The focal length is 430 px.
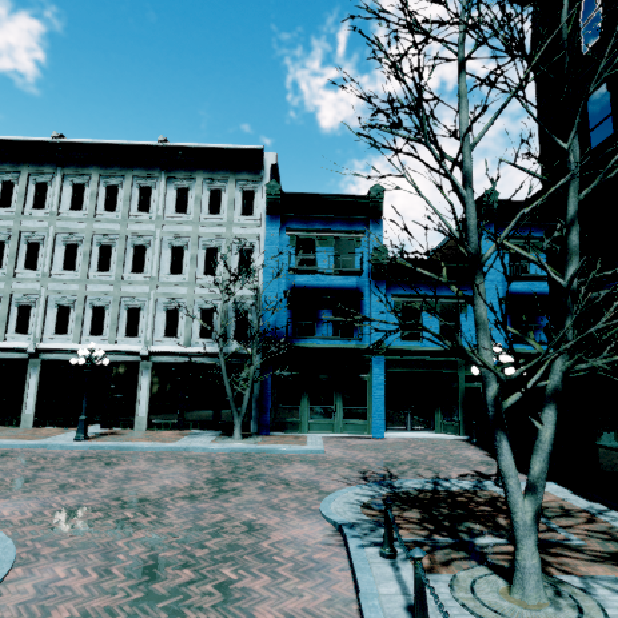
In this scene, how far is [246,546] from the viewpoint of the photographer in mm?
7516

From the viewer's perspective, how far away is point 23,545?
24.5ft

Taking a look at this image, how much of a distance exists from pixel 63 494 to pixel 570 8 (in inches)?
713

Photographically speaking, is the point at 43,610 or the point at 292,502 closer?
the point at 43,610

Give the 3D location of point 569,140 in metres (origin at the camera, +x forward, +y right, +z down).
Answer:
(6.15, 3.86, -2.49)

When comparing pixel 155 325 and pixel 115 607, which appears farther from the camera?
pixel 155 325

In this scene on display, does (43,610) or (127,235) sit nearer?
(43,610)

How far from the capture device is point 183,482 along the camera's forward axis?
11495 millimetres

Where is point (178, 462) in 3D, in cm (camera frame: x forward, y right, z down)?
(1382, -413, 486)

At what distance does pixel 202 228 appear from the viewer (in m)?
20.6

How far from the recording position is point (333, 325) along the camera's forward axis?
779 inches

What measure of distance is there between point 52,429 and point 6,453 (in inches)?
188

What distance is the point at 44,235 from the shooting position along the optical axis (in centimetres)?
2052

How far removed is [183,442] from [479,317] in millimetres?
13569

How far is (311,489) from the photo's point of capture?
1108 centimetres

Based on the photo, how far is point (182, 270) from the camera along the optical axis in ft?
67.1

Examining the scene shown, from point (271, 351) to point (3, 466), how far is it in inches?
393

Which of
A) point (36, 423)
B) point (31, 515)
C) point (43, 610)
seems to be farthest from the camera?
point (36, 423)

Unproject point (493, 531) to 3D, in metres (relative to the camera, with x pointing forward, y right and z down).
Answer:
(8.03, 3.45, 4.16)

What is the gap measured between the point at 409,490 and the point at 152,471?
23.7 feet

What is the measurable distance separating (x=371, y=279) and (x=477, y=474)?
957 cm

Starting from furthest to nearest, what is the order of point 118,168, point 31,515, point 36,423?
point 118,168 > point 36,423 > point 31,515

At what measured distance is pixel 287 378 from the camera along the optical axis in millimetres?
19335
